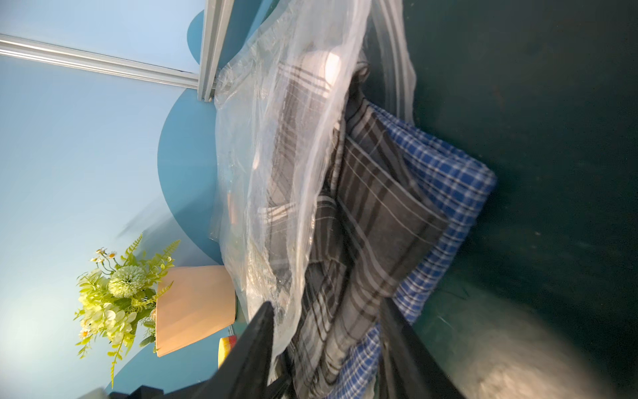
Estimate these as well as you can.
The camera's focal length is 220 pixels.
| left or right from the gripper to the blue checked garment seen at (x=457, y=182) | right |
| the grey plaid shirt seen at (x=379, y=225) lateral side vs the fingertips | right |
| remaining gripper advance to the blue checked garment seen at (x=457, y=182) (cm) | 2.1 |
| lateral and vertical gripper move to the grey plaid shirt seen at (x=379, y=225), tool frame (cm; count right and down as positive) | (2.9, -2.7) |
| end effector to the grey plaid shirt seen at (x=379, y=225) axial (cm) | 2.7 |
